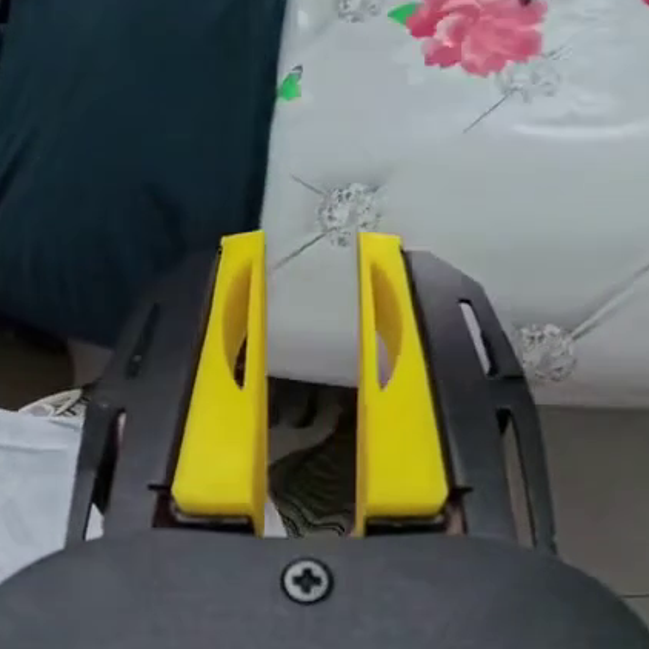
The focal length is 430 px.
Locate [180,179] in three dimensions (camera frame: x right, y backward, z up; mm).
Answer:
(-108, -300, 107)

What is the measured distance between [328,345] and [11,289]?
40.1 cm

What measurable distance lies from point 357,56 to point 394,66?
2.9 cm

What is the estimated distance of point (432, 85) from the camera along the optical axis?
232 mm

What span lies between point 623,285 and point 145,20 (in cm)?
44.2

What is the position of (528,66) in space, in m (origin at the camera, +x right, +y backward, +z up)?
(0.123, -0.208, 0.144)

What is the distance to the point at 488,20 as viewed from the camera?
217 mm

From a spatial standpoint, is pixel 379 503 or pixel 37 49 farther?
pixel 37 49

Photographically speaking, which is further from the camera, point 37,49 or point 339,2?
point 37,49

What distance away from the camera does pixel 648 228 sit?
184 millimetres

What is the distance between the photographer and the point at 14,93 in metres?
0.42

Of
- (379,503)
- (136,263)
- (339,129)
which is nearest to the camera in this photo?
(379,503)

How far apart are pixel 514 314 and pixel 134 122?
330 millimetres

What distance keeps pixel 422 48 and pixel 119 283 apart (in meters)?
0.29

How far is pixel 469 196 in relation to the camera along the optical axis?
0.22m

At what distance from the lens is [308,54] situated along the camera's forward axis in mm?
266

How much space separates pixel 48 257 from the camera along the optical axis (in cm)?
37.4

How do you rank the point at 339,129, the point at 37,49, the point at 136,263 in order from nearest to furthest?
1. the point at 339,129
2. the point at 136,263
3. the point at 37,49

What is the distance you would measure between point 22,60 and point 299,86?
46.4cm

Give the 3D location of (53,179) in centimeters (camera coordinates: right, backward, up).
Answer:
(-28.0, -37.2, 14.1)

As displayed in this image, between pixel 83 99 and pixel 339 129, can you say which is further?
pixel 83 99

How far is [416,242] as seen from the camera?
0.767 ft

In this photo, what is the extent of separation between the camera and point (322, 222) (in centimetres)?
25.6
